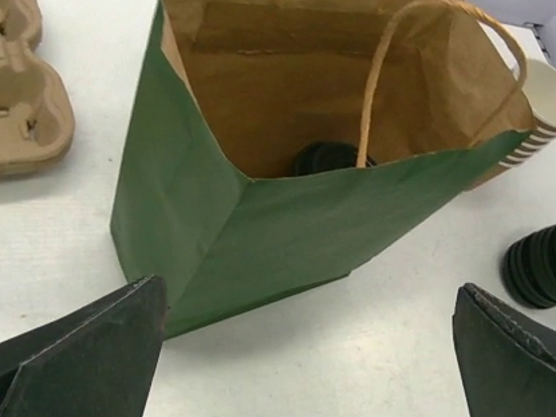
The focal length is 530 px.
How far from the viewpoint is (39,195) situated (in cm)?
47.3

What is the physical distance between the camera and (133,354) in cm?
12.8

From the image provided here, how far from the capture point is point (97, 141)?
1.692 feet

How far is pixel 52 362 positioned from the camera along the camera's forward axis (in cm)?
9.2

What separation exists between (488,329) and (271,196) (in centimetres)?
14.4

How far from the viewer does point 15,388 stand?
0.267 feet

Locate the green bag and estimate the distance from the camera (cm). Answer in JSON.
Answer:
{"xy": [249, 240], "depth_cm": 28.9}

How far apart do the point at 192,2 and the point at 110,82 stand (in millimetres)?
301

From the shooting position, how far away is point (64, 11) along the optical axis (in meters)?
0.573

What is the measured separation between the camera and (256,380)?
1.507 ft

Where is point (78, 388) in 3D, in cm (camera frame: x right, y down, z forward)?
(-3.7, 3.4, 10.1)

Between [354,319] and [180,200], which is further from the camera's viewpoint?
[354,319]

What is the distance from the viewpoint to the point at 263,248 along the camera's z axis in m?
0.316

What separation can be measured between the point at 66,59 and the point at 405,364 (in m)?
0.455

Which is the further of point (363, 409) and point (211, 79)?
point (363, 409)

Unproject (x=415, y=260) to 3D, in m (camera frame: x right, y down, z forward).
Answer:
(0.156, 0.059, 0.582)

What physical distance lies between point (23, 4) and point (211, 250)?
346mm

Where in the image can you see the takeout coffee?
(331, 160)

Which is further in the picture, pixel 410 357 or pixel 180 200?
pixel 410 357
